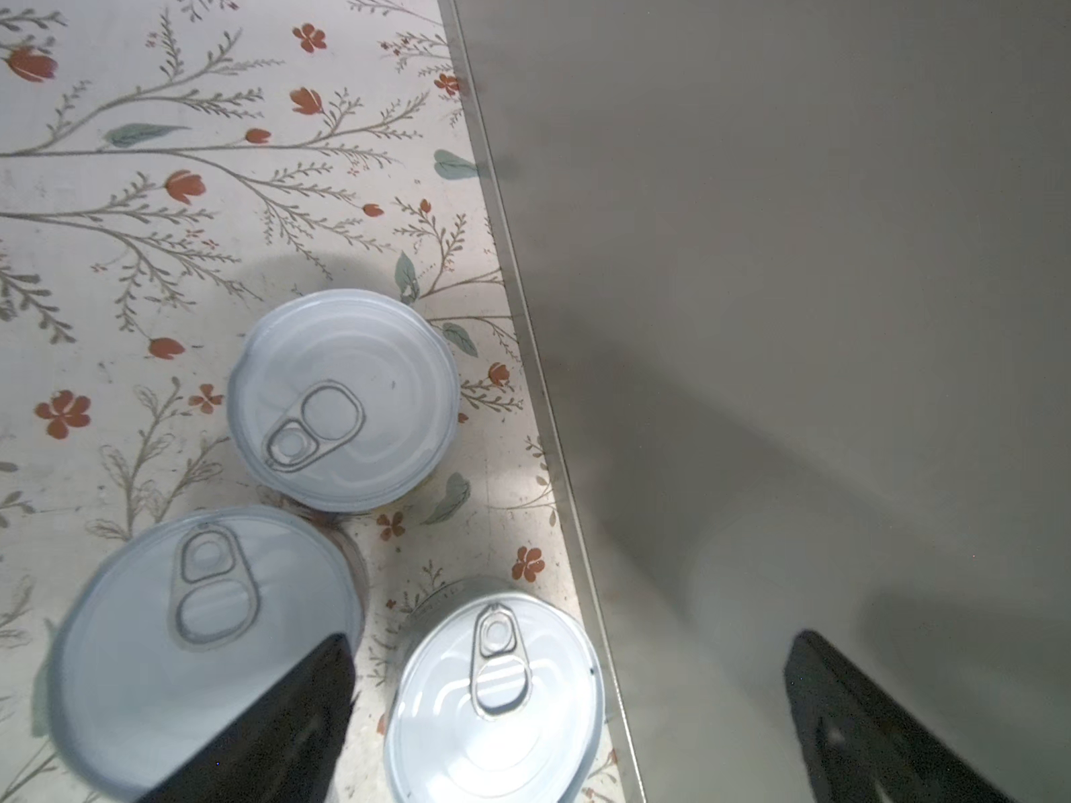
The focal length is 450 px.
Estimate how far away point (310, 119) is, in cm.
24.0
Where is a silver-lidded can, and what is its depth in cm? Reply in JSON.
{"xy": [496, 720], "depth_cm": 15.3}
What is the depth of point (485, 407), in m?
0.239
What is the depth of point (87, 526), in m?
0.172
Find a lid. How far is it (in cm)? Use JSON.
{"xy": [343, 381], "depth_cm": 16.1}
